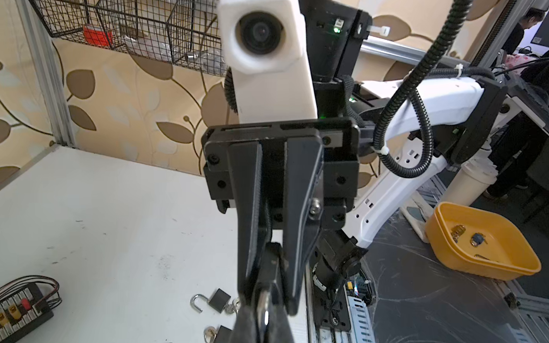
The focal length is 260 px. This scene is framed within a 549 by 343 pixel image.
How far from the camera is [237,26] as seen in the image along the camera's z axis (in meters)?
0.111

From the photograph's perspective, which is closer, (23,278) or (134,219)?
(23,278)

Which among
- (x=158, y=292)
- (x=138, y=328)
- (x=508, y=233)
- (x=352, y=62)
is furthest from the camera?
(x=508, y=233)

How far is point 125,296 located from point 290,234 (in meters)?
0.471

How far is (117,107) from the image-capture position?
0.722 m

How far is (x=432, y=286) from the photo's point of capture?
0.626 metres

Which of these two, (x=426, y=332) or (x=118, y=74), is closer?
(x=426, y=332)

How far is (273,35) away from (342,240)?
0.420 metres

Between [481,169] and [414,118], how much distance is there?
2.058 ft

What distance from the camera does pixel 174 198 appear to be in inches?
25.81

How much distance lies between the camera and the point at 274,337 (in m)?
0.075

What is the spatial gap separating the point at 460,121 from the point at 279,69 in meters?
0.369

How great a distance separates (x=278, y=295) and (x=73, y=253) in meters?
0.562

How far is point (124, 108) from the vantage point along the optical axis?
2.373ft

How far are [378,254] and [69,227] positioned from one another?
71.6 cm

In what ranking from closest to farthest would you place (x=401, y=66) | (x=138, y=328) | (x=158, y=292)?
(x=138, y=328)
(x=158, y=292)
(x=401, y=66)

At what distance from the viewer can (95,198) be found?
1.966 feet

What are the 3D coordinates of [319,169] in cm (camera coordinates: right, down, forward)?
(2.4, -0.1, 13.8)

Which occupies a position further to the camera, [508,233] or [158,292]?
[508,233]

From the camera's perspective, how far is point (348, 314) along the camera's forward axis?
0.516 metres

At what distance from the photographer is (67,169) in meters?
0.647

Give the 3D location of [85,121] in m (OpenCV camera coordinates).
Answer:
(-0.564, -0.140, 0.748)

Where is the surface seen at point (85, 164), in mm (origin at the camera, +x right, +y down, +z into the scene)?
(-510, -18, 674)
